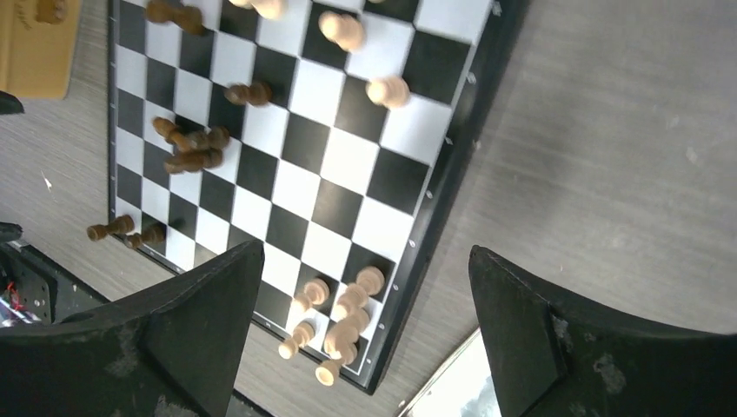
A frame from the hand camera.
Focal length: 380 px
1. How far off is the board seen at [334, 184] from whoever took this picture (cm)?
23.2 centimetres
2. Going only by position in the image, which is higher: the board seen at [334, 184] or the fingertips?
the board seen at [334, 184]
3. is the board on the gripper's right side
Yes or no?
no
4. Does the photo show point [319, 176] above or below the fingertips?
above
